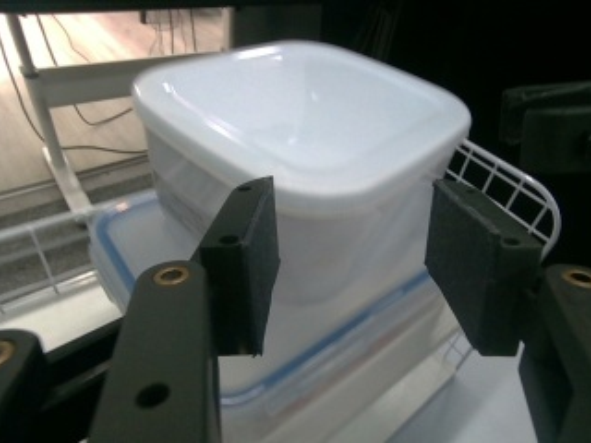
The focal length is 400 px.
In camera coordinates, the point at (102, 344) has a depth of 73 mm.
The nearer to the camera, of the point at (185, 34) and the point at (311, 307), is the point at (311, 307).
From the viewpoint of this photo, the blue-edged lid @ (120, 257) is 183 mm away.
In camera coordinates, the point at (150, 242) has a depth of 192 mm.
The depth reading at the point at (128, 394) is 50 mm.
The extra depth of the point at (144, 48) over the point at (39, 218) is 800 mm.
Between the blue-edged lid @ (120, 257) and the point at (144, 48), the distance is 2387 mm.
